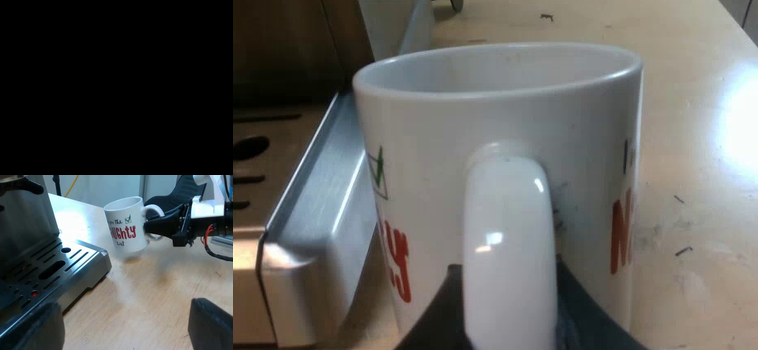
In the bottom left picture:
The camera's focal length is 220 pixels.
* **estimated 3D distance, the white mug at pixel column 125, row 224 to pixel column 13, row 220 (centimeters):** 20
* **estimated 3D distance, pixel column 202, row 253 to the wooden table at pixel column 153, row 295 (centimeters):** 19
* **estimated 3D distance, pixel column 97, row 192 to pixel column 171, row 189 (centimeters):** 47
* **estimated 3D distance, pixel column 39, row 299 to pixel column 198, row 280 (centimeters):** 30
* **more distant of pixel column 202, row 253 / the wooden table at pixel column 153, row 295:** pixel column 202, row 253
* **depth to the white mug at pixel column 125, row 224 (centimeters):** 42
